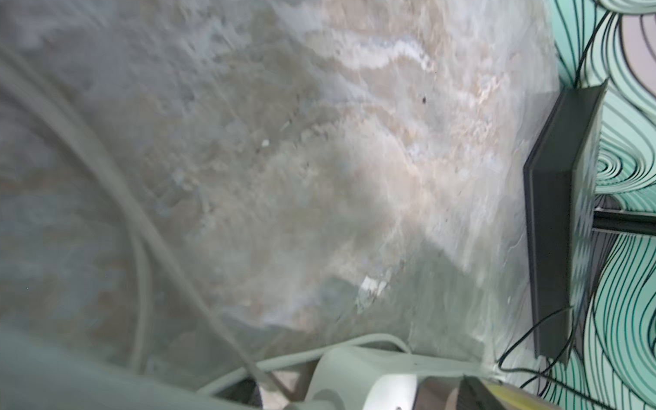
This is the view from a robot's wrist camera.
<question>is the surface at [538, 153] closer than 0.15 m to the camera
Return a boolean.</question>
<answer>false</answer>
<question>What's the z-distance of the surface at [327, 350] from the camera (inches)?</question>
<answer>It's about 4.4 in away.</answer>
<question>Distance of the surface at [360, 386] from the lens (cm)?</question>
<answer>Roughly 9.4 cm.</answer>
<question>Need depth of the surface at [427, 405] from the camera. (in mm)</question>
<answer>Its depth is about 111 mm.</answer>
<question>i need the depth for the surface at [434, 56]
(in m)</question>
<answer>Roughly 0.151 m.</answer>
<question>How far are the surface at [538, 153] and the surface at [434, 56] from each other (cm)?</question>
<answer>20.9 cm</answer>
